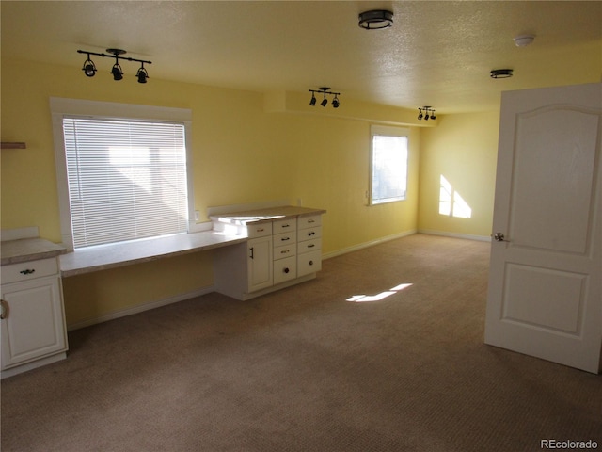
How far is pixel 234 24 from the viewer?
250cm

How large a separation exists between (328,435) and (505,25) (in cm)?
267

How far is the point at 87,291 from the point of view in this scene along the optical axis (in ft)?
13.0

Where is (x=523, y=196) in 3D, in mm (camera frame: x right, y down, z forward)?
(1712, -228, 3221)

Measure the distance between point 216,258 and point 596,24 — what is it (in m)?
4.03

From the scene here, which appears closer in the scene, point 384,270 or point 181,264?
point 181,264

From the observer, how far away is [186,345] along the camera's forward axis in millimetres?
3584

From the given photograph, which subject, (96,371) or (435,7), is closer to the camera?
(435,7)

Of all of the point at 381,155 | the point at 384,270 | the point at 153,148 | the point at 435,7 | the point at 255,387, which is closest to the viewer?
the point at 435,7

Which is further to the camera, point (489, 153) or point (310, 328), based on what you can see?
point (489, 153)

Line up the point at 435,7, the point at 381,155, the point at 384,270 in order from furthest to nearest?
the point at 381,155, the point at 384,270, the point at 435,7

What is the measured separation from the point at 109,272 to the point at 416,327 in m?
3.00

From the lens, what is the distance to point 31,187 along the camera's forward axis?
11.7ft

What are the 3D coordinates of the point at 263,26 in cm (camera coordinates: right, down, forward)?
(-23, -121, 255)

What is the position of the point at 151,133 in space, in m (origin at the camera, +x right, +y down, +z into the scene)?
(-1.53, -0.95, 4.30)

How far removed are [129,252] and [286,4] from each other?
2.55 meters

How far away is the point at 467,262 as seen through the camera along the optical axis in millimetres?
6312

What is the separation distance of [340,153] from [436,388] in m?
4.36

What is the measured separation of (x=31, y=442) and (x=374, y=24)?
3101mm

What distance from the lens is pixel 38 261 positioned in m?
3.06

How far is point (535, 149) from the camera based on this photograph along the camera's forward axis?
313 cm

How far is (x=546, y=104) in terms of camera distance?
10.0 ft

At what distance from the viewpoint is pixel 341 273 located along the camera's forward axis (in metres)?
5.77
